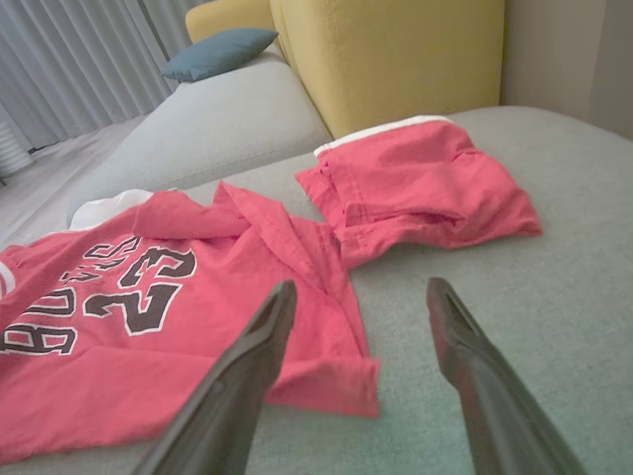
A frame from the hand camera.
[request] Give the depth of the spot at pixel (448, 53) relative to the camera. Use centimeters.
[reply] 52 cm
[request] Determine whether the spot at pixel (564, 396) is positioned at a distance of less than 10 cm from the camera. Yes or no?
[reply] No
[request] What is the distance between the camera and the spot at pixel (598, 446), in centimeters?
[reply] 12 cm
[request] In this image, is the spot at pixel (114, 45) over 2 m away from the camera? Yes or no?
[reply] Yes
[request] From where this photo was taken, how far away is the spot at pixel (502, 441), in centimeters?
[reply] 5 cm
